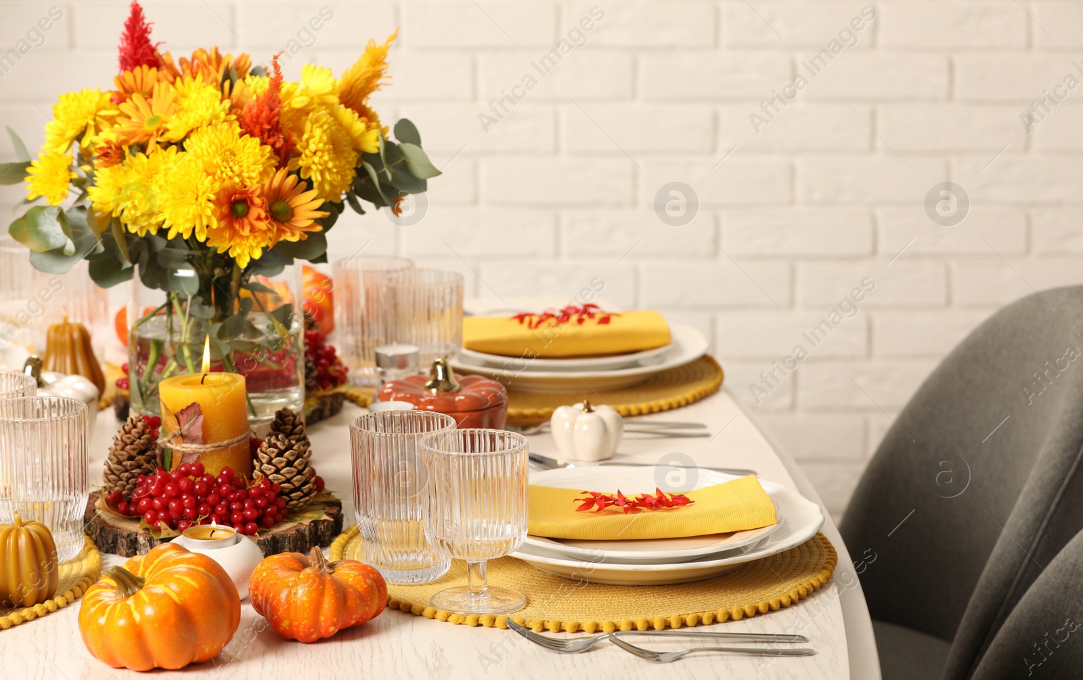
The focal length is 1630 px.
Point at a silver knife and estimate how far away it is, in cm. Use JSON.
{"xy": [564, 463], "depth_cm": 148.3}
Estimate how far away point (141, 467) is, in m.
1.309
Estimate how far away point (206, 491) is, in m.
1.269
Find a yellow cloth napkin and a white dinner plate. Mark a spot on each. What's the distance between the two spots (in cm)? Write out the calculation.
Yellow cloth napkin: pixel (652, 524), depth ~ 123.9 cm
White dinner plate: pixel (671, 572), depth ~ 120.1 cm
Gap in the image plane ~ 3.3 cm
Depth gap = 123.9 - 120.1 = 3.8 cm
Straight-line distance = sqrt(gap in the image plane**2 + depth gap**2) = sqrt(3.3**2 + 3.8**2) = 5.0 cm
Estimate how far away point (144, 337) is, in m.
1.467
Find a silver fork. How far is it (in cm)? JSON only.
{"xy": [660, 633], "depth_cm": 114.4}
